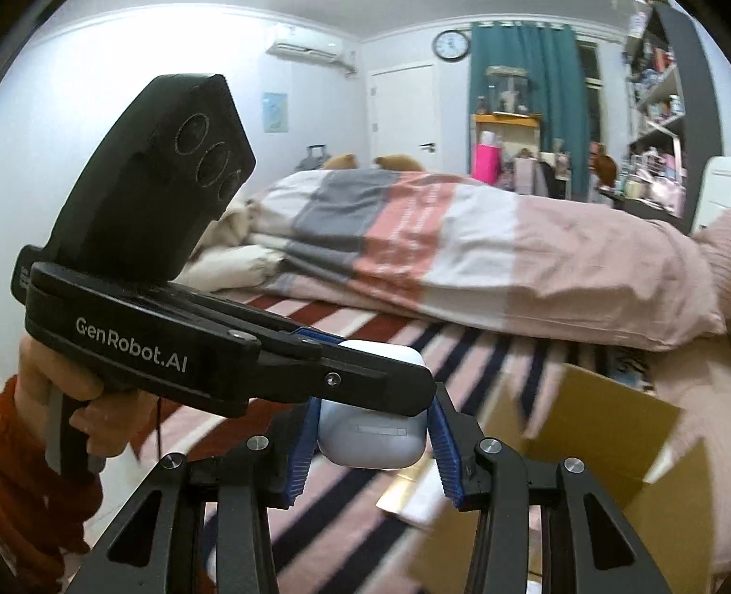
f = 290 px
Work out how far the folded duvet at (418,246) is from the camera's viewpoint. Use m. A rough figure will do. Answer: 0.58 metres.
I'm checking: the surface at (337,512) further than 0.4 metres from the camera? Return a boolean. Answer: False
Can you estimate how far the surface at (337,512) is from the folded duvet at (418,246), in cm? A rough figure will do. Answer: 49 centimetres.
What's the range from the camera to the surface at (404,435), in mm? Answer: 98 millimetres.
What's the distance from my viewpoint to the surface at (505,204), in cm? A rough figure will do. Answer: 58 centimetres.
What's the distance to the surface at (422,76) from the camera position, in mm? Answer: 2534 millimetres.
